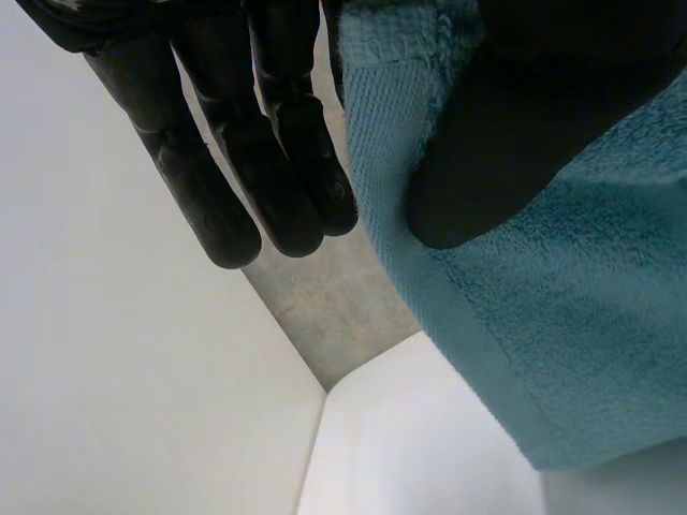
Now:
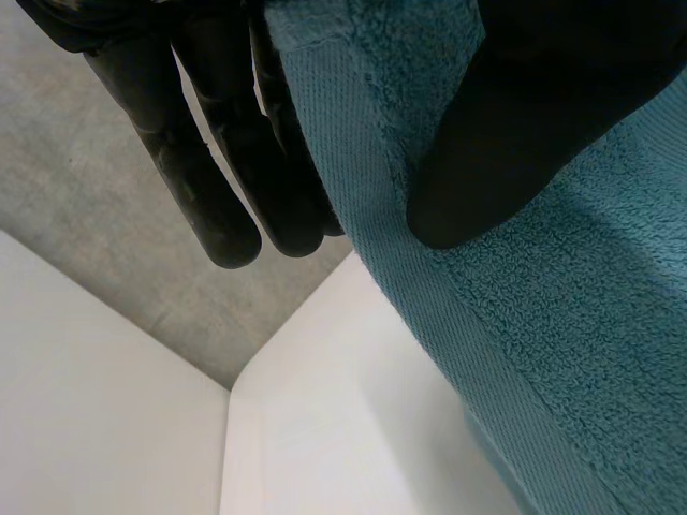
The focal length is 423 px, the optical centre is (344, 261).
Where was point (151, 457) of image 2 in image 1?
[260, 423]
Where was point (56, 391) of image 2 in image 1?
[207, 341]
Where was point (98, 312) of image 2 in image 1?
[243, 289]
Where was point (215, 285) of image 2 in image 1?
[341, 294]
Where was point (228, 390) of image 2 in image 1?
[326, 391]
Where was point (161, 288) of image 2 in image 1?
[297, 283]
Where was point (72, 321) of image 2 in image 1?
[226, 290]
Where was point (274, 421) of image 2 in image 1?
[369, 430]
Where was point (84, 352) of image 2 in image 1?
[229, 317]
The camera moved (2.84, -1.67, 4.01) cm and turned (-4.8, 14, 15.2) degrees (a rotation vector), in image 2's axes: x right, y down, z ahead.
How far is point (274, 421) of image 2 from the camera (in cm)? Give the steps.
In image 1: (369, 430)
Lens distortion: small
Without the rotation = (369, 430) rotated by (4.8, -14, -15.2) degrees = (305, 392)
Shift in x = 305 - 274 = 31 px
Pixels from centre = 305 - 344 = -39 px
Depth = (focal length · move right - pixels from centre · move ahead) / shift = (423 · 2.84 - (-39) · 4.01) / 31 = (1201.32 - (-156.39)) / 31 = 1357.71 / 31 = 43.8 cm
